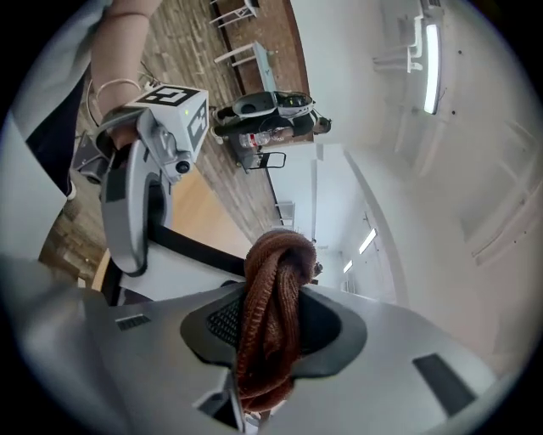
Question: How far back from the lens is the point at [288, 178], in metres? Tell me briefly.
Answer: Maybe 4.05 metres.

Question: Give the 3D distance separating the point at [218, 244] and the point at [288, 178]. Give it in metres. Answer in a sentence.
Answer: That's roughly 3.77 metres.

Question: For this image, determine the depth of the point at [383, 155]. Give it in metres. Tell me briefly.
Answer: Estimated at 2.17 metres.

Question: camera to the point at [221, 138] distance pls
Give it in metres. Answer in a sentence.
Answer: The camera is 1.83 metres from the point at [221, 138].

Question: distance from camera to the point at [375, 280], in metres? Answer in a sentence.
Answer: I'd say 3.25 metres.

